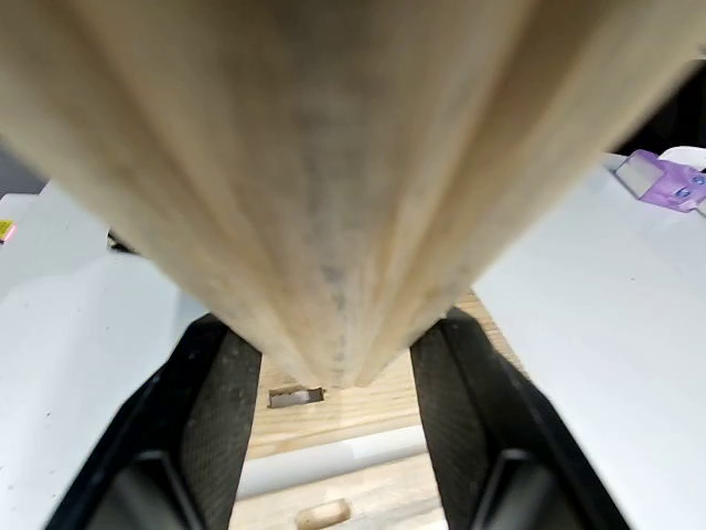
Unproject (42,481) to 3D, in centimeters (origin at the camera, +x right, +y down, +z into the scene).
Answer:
(-16.2, 10.5, 17.4)

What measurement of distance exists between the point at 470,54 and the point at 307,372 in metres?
0.08

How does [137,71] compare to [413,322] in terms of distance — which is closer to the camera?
[137,71]

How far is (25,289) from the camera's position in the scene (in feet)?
0.79

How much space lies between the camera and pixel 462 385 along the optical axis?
0.06 metres

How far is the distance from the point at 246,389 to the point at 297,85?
6.4 cm

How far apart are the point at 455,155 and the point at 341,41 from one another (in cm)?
2.0

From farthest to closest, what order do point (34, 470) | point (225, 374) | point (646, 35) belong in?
point (34, 470)
point (225, 374)
point (646, 35)

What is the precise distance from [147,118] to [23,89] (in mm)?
14

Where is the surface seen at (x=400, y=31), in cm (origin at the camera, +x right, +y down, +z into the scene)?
(0.6, -2.7, 3.5)

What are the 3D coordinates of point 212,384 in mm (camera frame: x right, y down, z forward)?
(-26, 19, 64)

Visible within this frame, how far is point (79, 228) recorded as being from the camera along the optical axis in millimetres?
288

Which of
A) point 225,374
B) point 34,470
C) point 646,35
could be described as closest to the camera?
point 646,35

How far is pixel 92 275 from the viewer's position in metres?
0.26

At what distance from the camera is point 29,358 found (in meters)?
0.21

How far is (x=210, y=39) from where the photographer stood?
0.119 feet

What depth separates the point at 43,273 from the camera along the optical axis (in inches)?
9.96

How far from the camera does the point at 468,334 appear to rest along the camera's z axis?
2.78 inches

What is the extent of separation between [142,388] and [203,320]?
0.02 m

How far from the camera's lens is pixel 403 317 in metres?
0.07

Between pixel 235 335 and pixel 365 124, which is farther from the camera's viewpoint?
pixel 235 335

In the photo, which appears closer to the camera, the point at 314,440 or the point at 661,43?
the point at 661,43

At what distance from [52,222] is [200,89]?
34.3cm
